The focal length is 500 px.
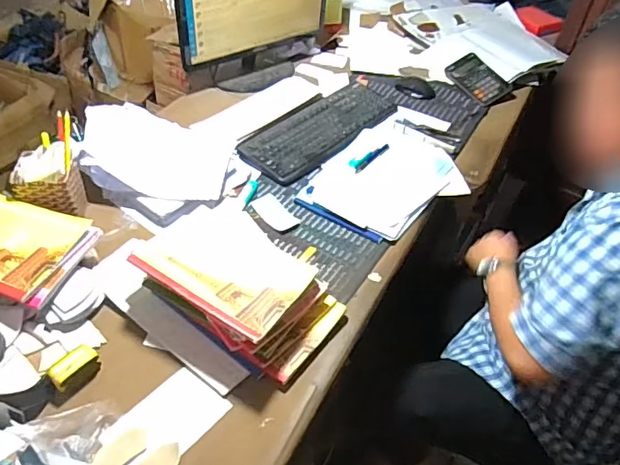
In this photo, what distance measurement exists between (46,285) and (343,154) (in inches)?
26.91

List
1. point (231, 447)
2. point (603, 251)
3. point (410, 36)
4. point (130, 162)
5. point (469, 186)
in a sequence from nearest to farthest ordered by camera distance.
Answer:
point (231, 447) < point (603, 251) < point (130, 162) < point (469, 186) < point (410, 36)

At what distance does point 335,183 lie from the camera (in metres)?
1.109

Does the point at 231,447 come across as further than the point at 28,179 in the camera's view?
No

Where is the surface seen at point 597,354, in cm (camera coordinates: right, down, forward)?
(50.3, 21.3, 88.1)

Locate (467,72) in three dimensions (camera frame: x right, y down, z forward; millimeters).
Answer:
(464, -473, 1489)

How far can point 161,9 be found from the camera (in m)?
1.904

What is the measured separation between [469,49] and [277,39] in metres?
0.600

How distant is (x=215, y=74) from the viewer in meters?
1.394

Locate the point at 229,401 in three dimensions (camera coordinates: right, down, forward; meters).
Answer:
(-0.118, 0.247, 0.740)

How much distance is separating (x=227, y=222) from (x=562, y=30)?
4.904 ft

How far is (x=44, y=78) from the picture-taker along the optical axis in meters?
2.230

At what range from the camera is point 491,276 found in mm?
983

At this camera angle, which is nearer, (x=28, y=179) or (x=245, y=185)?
(x=28, y=179)

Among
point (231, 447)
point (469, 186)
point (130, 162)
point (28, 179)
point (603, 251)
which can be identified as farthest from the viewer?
point (469, 186)

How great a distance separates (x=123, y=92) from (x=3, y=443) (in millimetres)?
1788

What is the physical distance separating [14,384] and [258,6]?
3.397 feet

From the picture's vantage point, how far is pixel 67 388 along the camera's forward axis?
28.70 inches

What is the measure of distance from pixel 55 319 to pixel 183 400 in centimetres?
25.0

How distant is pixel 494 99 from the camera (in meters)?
1.414

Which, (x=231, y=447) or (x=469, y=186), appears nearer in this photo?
(x=231, y=447)

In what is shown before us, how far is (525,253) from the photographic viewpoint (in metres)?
1.102

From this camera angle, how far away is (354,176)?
113.1cm
